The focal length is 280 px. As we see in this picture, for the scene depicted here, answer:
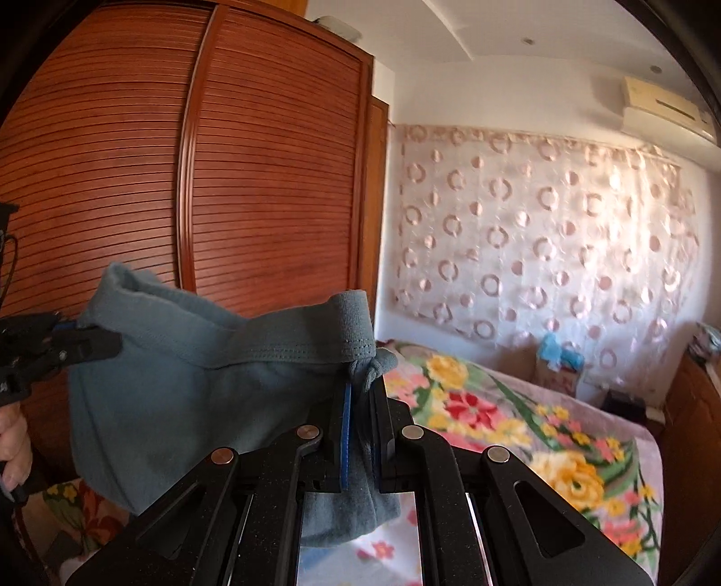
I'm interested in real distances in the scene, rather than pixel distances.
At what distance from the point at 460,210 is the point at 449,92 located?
94.5cm

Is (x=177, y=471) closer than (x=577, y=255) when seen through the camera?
Yes

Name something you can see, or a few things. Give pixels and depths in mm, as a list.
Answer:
- pants [180, 383]: 138 mm
- floral blanket [495, 405]: 935 mm

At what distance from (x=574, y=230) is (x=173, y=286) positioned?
1942 mm

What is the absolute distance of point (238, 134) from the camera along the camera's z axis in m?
0.66

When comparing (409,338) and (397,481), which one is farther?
(409,338)

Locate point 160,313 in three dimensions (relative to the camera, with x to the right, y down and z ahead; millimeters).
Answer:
(-121, 2, 142)

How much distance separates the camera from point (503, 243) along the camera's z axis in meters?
1.59

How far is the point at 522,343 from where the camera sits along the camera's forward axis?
162.5 cm

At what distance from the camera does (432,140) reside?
5.676 feet

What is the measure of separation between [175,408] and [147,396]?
0.02m

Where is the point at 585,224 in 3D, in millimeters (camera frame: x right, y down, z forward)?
(1335, -504, 1202)

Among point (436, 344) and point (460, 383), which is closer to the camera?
point (460, 383)

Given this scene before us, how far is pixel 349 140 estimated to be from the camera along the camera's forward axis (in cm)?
99.4

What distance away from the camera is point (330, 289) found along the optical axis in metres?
1.15

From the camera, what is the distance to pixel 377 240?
2.13 m

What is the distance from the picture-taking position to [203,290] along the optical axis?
0.73m

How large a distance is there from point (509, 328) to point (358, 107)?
1.57m
